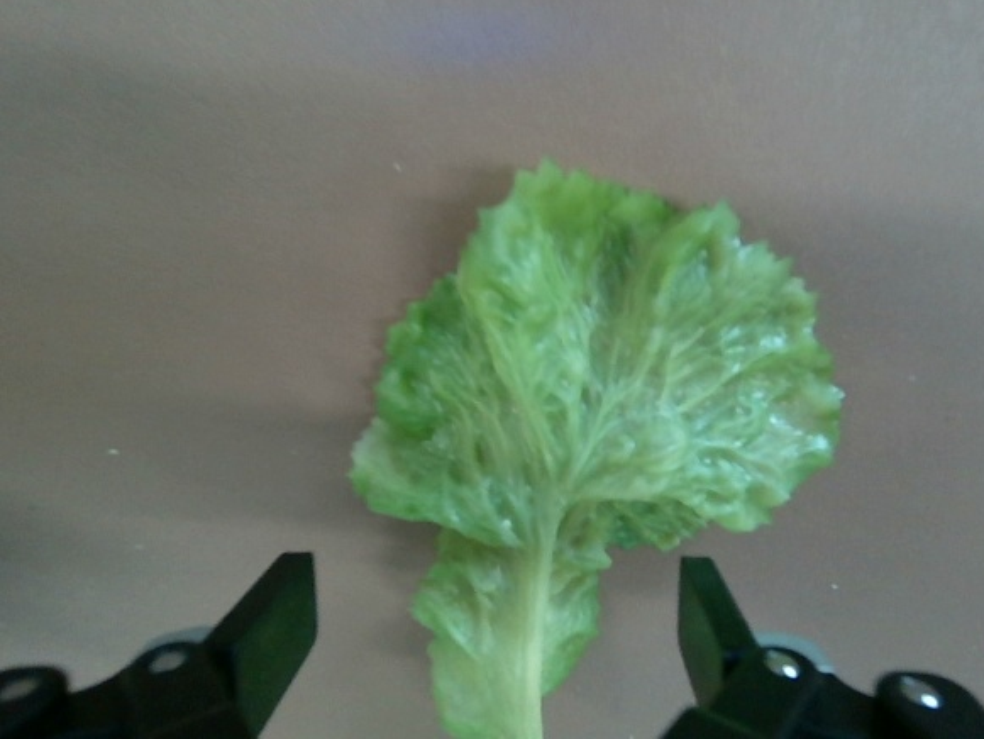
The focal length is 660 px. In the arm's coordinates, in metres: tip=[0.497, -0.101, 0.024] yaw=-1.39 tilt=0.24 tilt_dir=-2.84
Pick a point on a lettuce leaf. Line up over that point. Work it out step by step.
Lettuce leaf: pixel (615, 373)
Spot straight below the gripper: (503, 555)
Offset right in the picture ~ 0.028 m
Offset up in the picture ~ 0.049 m
Picture right, in the arm's axes = (cos(yaw), sin(yaw)) = (cos(-1.39), sin(-1.39)) = (0.180, -0.984)
Picture up, in the arm's axes = (-sin(yaw), cos(yaw)) = (0.984, 0.180)
Move = offset right * picture right + offset up * picture up = 0.028 * (0.180, -0.984) + 0.049 * (0.984, 0.180) = (0.053, -0.019) m
Goal = tip + move = (0.497, -0.101) + (0.053, -0.019) = (0.550, -0.120) m
Distance to move = sqrt(0.053**2 + (-0.019)**2) = 0.056 m
Lined up already (within 0.02 m)? 0.056 >= 0.02, so no
